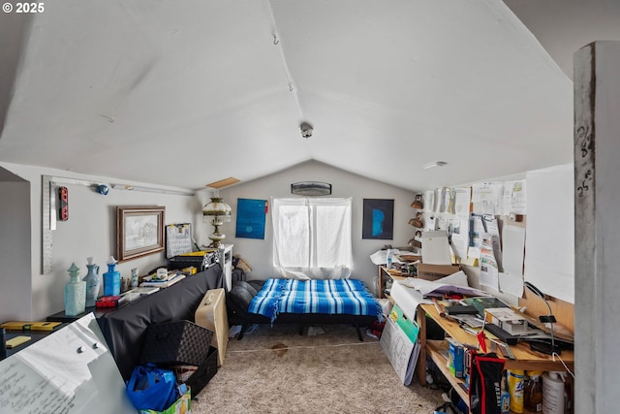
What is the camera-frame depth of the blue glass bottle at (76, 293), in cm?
165.8
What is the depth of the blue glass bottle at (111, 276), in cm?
195.3
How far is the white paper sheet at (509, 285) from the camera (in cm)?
200.6
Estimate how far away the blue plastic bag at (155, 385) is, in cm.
165.5
